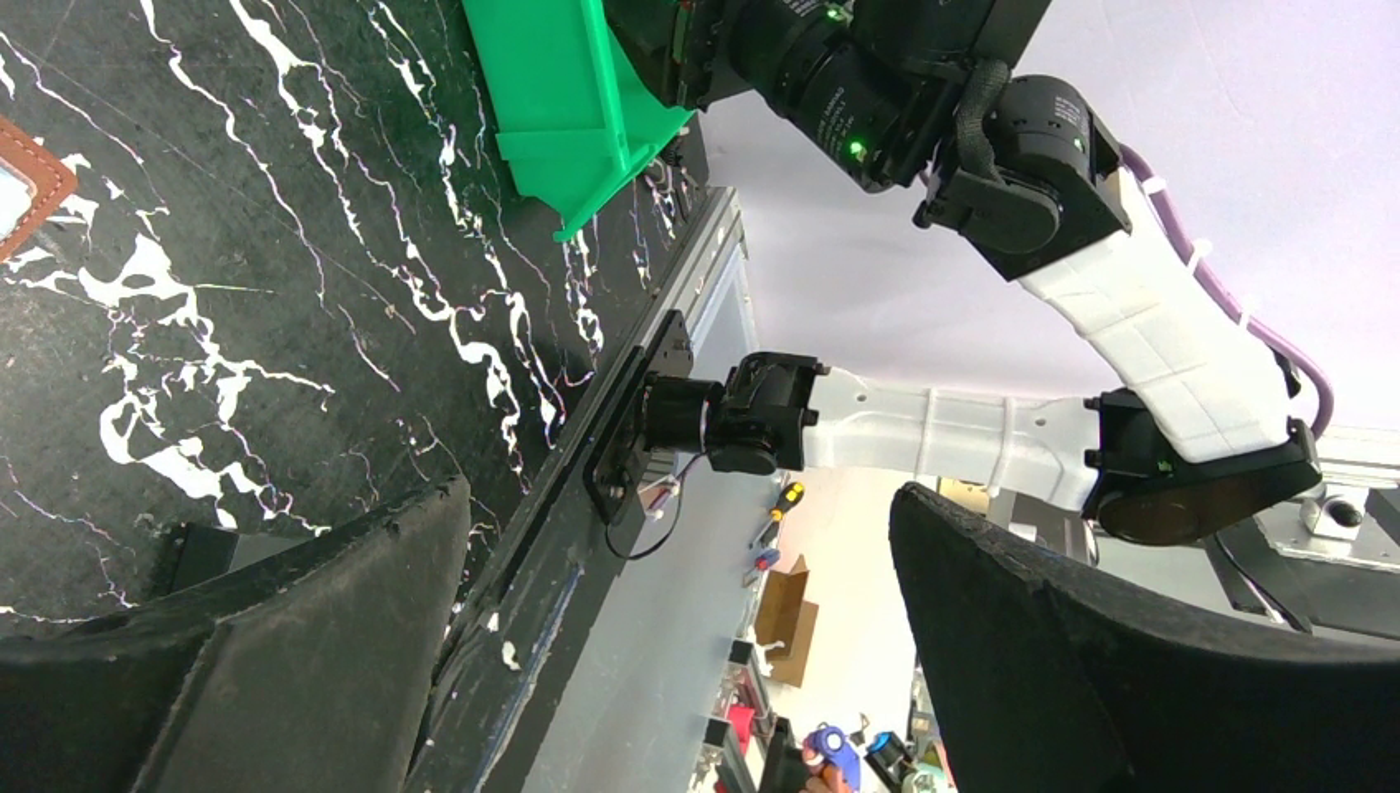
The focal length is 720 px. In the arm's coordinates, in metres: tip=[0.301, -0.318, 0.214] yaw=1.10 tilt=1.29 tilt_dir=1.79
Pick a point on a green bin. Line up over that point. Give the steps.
Green bin: at (585, 124)
Where the gripper would land: (77, 409)
Offset right in the picture: about 0.216 m
Offset up in the picture: about 0.111 m
Picture right, in the arm's axes = (cos(yaw), sin(yaw)) = (cos(1.10), sin(1.10)) = (0.454, 0.891)
Picture up, in the arm's axes = (-sin(yaw), cos(yaw)) = (-0.891, 0.454)
Move = offset right * picture right + offset up * picture up = 0.216 * (0.454, 0.891) + 0.111 * (-0.891, 0.454) = (-0.001, 0.243) m
Target = tip + move = (0.301, -0.318) + (-0.001, 0.243) = (0.300, -0.075) m
Length of the move = sqrt((-0.001)^2 + 0.243^2) = 0.243 m
Lined up to begin with (within 0.02 m)? 0.243 >= 0.02, so no
